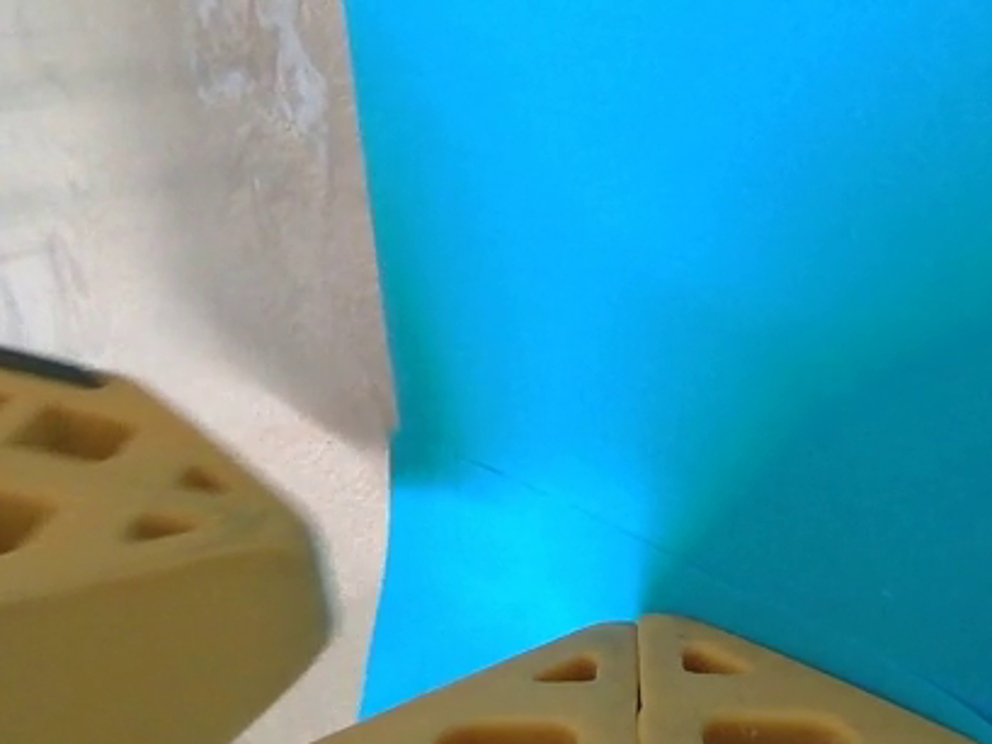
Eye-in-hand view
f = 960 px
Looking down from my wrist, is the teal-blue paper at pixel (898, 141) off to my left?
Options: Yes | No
No
